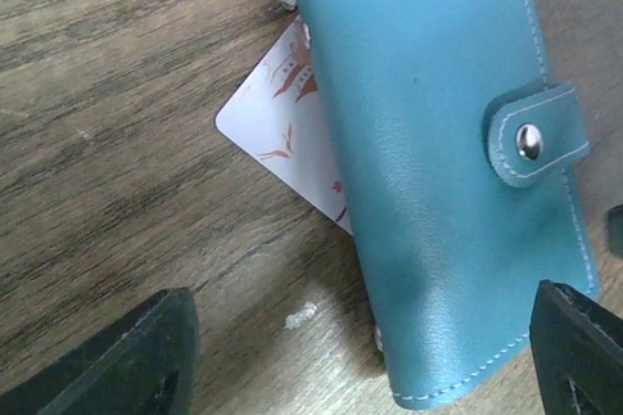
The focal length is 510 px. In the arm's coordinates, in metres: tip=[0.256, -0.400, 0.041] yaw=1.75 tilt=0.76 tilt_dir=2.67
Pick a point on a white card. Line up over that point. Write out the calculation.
White card: pixel (272, 118)
Spot straight below the gripper: (303, 293)
Error right in the image ≈ -0.009 m
Error up in the image ≈ 0.042 m
Image right, in the arm's axes = (cos(yaw), sin(yaw)) = (cos(1.75), sin(1.75)) = (-0.178, 0.984)
Image up, in the arm's axes = (-sin(yaw), cos(yaw)) = (-0.984, -0.178)
Move = error right · image right + error up · image up = -0.009 · (-0.178, 0.984) + 0.042 · (-0.984, -0.178) = (-0.040, -0.016) m
New position = tip + move = (0.256, -0.400) + (-0.040, -0.016) = (0.216, -0.416) m
Length of the move = √((-0.040)² + (-0.016)²) = 0.043 m
Lined up before moving (within 0.02 m)? 0.043 ≥ 0.02, so no
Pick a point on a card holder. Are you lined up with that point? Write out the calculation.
Card holder: pixel (457, 140)
Spot straight below the gripper: (303, 293)
Error right in the image ≈ 0.031 m
Error up in the image ≈ 0.036 m
Image right, in the arm's axes = (cos(yaw), sin(yaw)) = (cos(1.75), sin(1.75)) = (-0.178, 0.984)
Image up, in the arm's axes = (-sin(yaw), cos(yaw)) = (-0.984, -0.178)
Move = error right · image right + error up · image up = 0.031 · (-0.178, 0.984) + 0.036 · (-0.984, -0.178) = (-0.041, 0.024) m
New position = tip + move = (0.256, -0.400) + (-0.041, 0.024) = (0.215, -0.376) m
Length of the move = √((-0.041)² + 0.024²) = 0.048 m
Lined up (within 0.02 m)? 0.048 ≥ 0.02, so no
